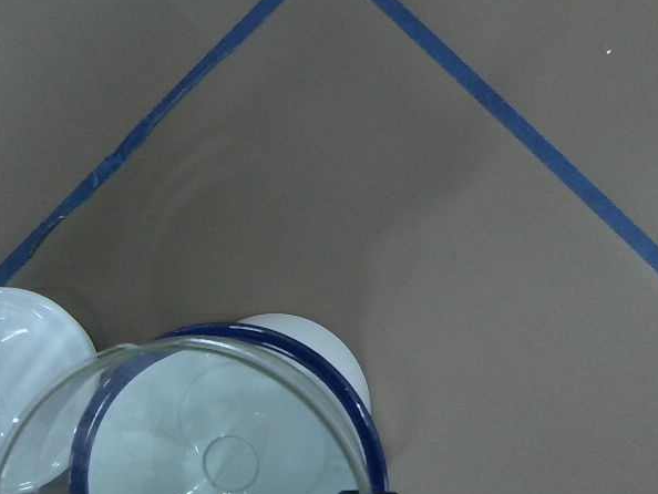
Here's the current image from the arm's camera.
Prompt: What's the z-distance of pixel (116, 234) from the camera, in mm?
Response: 283 mm

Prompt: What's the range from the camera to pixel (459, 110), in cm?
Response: 26.7 cm

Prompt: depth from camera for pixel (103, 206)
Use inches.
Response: 11.2 in

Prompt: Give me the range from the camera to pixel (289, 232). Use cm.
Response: 27.4 cm

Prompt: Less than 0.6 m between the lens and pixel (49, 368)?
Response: yes

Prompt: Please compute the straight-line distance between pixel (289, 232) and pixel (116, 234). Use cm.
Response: 9.6 cm

